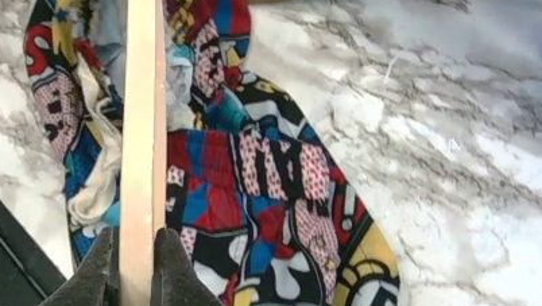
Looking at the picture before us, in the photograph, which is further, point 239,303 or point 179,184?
point 179,184

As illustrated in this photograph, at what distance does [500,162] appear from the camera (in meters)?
0.444

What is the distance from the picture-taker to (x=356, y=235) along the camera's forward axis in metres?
0.418

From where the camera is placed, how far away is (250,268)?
37.6cm

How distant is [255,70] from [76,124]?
16.0 centimetres

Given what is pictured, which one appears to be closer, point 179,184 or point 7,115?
point 179,184

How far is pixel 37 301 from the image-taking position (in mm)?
453

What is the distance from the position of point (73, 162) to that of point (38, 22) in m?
0.151

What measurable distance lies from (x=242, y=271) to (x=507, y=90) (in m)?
0.242

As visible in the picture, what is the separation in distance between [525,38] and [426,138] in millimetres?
109

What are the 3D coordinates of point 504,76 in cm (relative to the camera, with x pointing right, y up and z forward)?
(17.0, 5.7, 47.1)

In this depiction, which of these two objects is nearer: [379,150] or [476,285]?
[476,285]

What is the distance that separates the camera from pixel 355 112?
0.478 metres

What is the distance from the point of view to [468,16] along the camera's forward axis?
49.7cm

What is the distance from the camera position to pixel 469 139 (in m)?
0.455

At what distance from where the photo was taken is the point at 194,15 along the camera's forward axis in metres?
0.495

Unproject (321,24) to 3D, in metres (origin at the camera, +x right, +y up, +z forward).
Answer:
(0.040, 0.109, 0.518)

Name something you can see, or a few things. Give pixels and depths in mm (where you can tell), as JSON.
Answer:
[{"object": "shorts", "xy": [252, 190], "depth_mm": 418}, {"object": "hanger bar", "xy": [139, 42]}]
